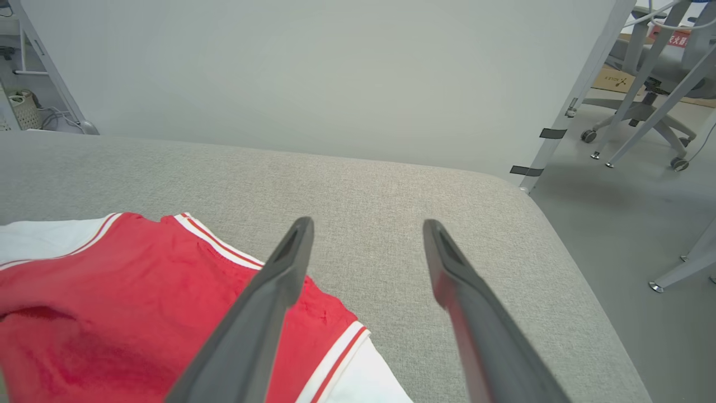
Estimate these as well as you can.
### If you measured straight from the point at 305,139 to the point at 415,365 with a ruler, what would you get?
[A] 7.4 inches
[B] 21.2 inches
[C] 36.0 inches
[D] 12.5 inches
B

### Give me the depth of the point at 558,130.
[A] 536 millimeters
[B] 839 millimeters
A

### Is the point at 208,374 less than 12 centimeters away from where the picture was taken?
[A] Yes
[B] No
A

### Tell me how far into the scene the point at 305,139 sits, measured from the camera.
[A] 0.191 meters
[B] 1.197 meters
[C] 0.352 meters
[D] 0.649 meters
D

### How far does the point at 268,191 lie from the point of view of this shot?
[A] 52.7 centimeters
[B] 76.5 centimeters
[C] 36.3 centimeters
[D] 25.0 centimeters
C

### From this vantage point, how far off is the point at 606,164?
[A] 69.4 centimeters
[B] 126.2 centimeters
B

